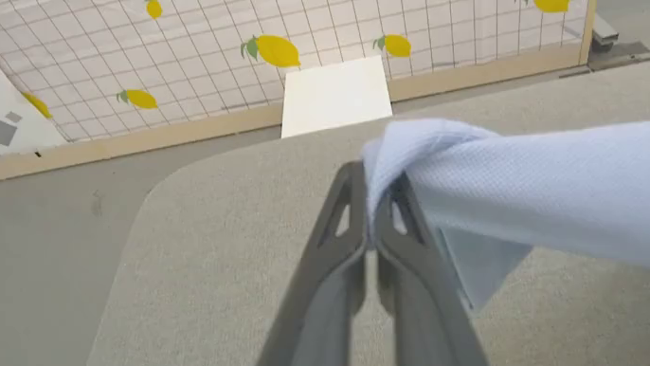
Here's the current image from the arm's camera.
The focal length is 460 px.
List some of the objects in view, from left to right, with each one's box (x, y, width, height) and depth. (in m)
1. lemon print panel: [241, 34, 59, 33], 1.001 m
2. white box: [281, 57, 111, 80], 0.953 m
3. lemon print panel: [374, 34, 37, 24], 1.016 m

